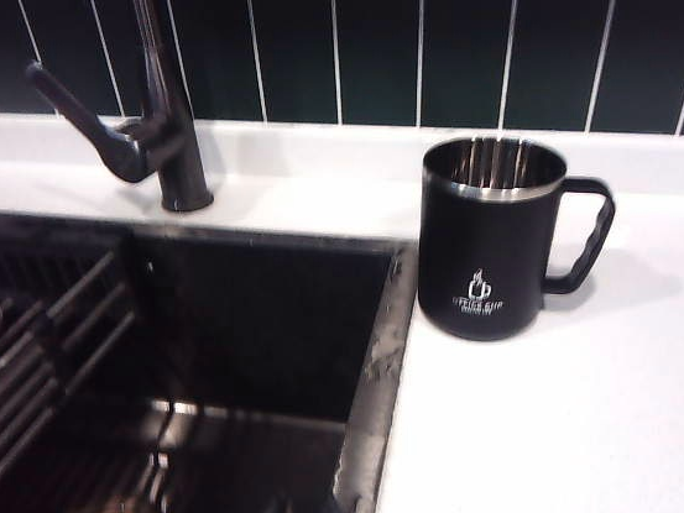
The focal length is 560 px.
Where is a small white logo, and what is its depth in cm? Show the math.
Position in the image: (474, 303)
Opposite edges: (460, 307), (491, 287)
Apparent size = sqrt((491 - 460)^2 + (307 - 287)^2) = 37 px
Real size: about 2.4 cm
Distance from the camera = focal length * real size / apparent size = 560 * 2.4 / 37 = 36.3 cm
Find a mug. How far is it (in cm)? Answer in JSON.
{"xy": [494, 190], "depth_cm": 30.9}
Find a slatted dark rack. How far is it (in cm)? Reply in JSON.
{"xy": [68, 308], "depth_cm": 44.3}
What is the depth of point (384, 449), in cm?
30.3
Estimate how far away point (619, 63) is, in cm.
48.3
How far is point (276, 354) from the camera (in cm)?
53.4
